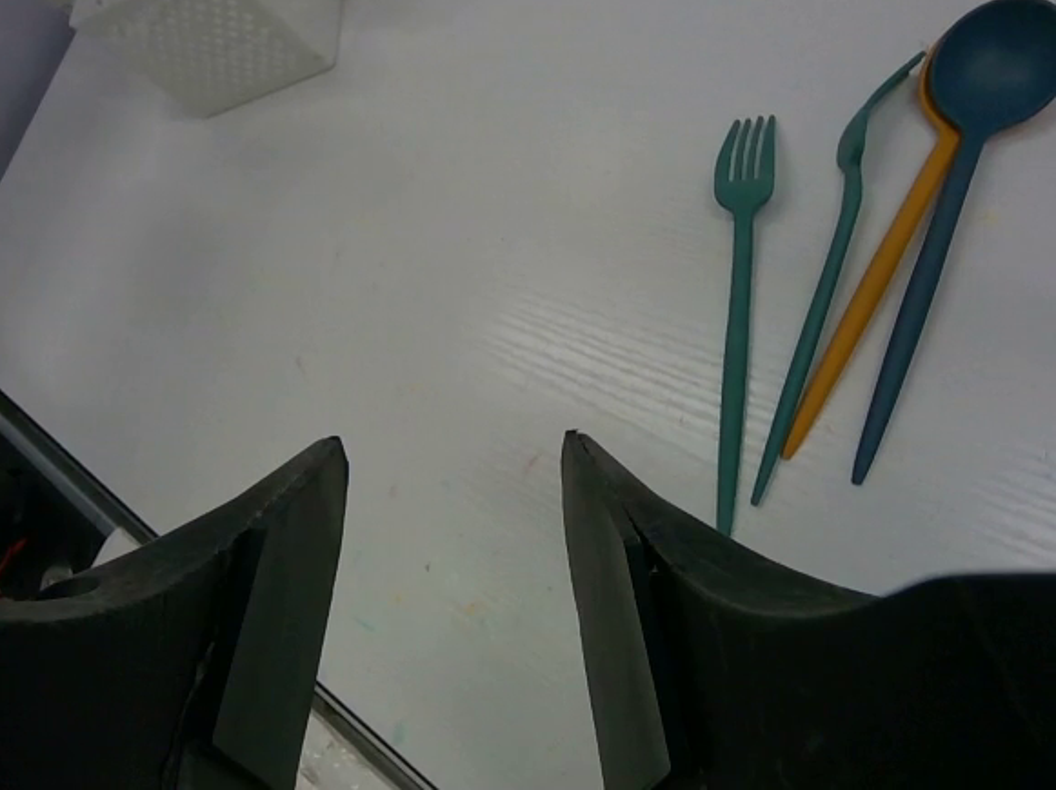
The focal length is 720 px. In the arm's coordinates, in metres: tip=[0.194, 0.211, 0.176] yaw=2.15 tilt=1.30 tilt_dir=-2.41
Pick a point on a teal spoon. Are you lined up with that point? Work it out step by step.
Teal spoon: at (966, 137)
Where the gripper would land if lowered straight down: (664, 541)
Gap right in the picture ≈ 0.128 m
Gap up in the picture ≈ 0.128 m
Picture right, in the arm's axes = (cos(yaw), sin(yaw)) = (cos(2.15), sin(2.15)) = (-0.547, 0.837)
Picture up, in the arm's axes = (-sin(yaw), cos(yaw)) = (-0.837, -0.547)
Move = gap right * picture right + gap up * picture up = 0.128 * (-0.547, 0.837) + 0.128 * (-0.837, -0.547) = (-0.177, 0.037) m
Target = tip + move = (0.194, 0.211) + (-0.177, 0.037) = (0.017, 0.248) m
Distance to move = sqrt((-0.177)^2 + 0.037^2) = 0.181 m
Lined up (within 0.02 m)? 0.181 >= 0.02, so no
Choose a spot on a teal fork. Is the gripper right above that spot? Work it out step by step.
Teal fork: at (738, 282)
Where the gripper would land if lowered straight down: (664, 541)
Gap right in the picture ≈ 0.044 m
Gap up in the picture ≈ 0.094 m
Picture right, in the arm's axes = (cos(yaw), sin(yaw)) = (cos(2.15), sin(2.15)) = (-0.547, 0.837)
Picture up, in the arm's axes = (-sin(yaw), cos(yaw)) = (-0.837, -0.547)
Move = gap right * picture right + gap up * picture up = 0.044 * (-0.547, 0.837) + 0.094 * (-0.837, -0.547) = (-0.103, -0.015) m
Target = tip + move = (0.194, 0.211) + (-0.103, -0.015) = (0.091, 0.196) m
Distance to move = sqrt((-0.103)^2 + (-0.015)^2) = 0.104 m
Lined up (within 0.02 m)? 0.104 >= 0.02, so no
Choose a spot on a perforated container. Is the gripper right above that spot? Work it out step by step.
Perforated container: at (211, 0)
Where the gripper would land if lowered straight down: (664, 541)
Gap right in the picture ≈ -0.197 m
Gap up in the picture ≈ 0.301 m
Picture right, in the arm's axes = (cos(yaw), sin(yaw)) = (cos(2.15), sin(2.15)) = (-0.547, 0.837)
Picture up, in the arm's axes = (-sin(yaw), cos(yaw)) = (-0.837, -0.547)
Move = gap right * picture right + gap up * picture up = -0.197 * (-0.547, 0.837) + 0.301 * (-0.837, -0.547) = (-0.144, -0.330) m
Target = tip + move = (0.194, 0.211) + (-0.144, -0.330) = (0.050, -0.119) m
Distance to move = sqrt((-0.144)^2 + (-0.330)^2) = 0.360 m
Lined up (within 0.02 m)? 0.360 >= 0.02, so no
